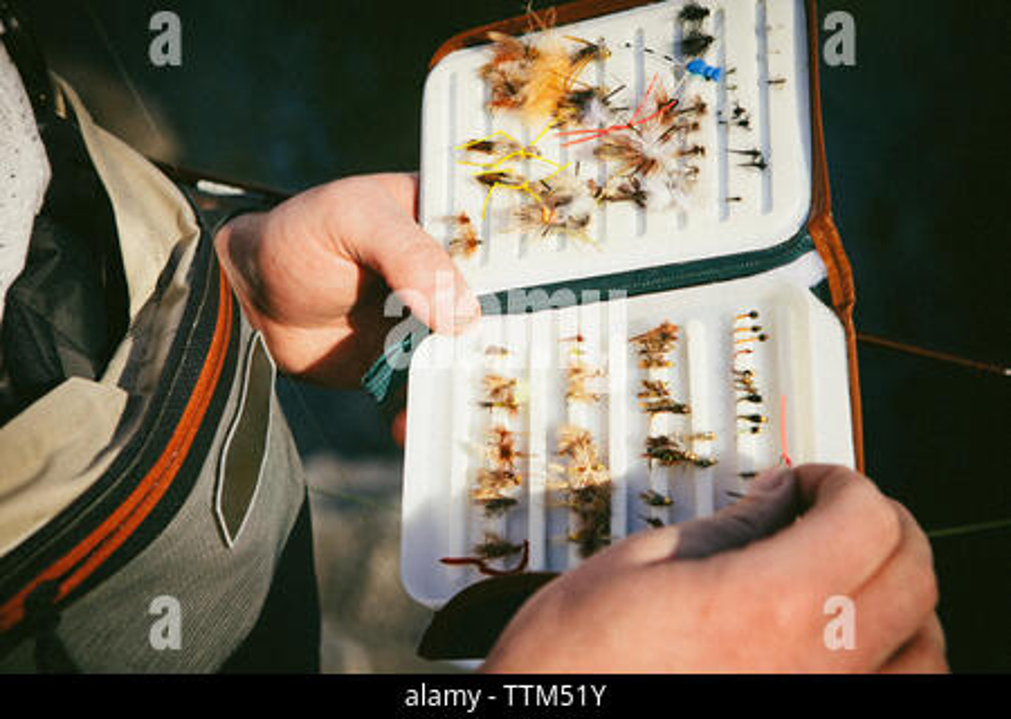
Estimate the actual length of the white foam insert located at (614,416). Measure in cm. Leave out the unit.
15.9
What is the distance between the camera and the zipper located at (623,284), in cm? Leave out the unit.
25.2
